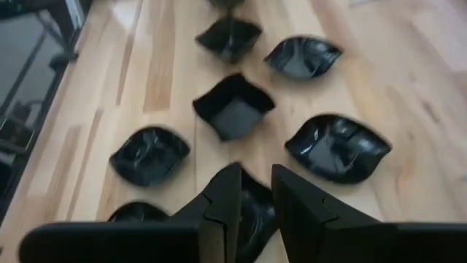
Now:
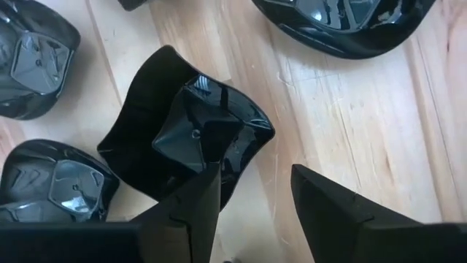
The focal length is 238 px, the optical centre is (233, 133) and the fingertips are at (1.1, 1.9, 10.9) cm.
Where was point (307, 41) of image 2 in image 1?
[314, 172]
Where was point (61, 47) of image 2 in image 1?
[175, 156]
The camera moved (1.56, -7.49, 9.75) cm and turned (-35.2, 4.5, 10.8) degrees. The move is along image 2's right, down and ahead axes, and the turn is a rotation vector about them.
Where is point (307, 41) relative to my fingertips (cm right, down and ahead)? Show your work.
In image 1: (314, 172)
Lens distortion: small
Without the rotation = (314, 172) rotated by (35.2, -4.5, -10.8) degrees = (293, 3)
Disparity in y = 3 - 41 = -38 px
Pixels from centre = 3 - 133 = -130 px
Depth = (focal length * move down - pixels from centre * move ahead) / disparity = (238 * (-7.49) - (-130) * 9.75) / (-38) = (-1782.62 - (-1267.5)) / (-38) = -515.12 / (-38) = 13.6 cm
Right of the camera = (x - centre x) * depth / focal length = (307 - 233) * 13.6 / 238 = 4.2 cm
Down from the camera = (y - centre y) * depth / focal length = (41 - 133) * 13.6 / 238 = -5.3 cm
From the fingertips = (right, down, depth) - fingertips = (4.2, -5.3, 13.6) - (1.1, 1.9, 10.9) = (3.1, -7.2, 2.7) cm
If I closed now, would that point be between the fingertips? no
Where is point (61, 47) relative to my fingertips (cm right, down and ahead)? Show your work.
In image 1: (175, 156)
Lens distortion: small
Without the rotation = (175, 156) rotated by (35.2, -4.5, -10.8) degrees = (136, 12)
Disparity in x = 136 - 61 = 75 px
Pixels from centre = 136 - 233 = -97 px
Depth = (focal length * move right - pixels from centre * move ahead) / disparity = (238 * 1.56 - (-97) * 9.75) / 75 = (371.28 - (-945.75)) / 75 = 1317.03 / 75 = 17.6 cm
Right of the camera: about -12.9 cm
Down from the camera: about -6.5 cm
From the fingertips = (right, down, depth) - fingertips = (-12.9, -6.5, 17.6) - (1.1, 1.9, 10.9) = (-14.0, -8.4, 6.7) cm
If I closed now, would that point be between the fingertips? no
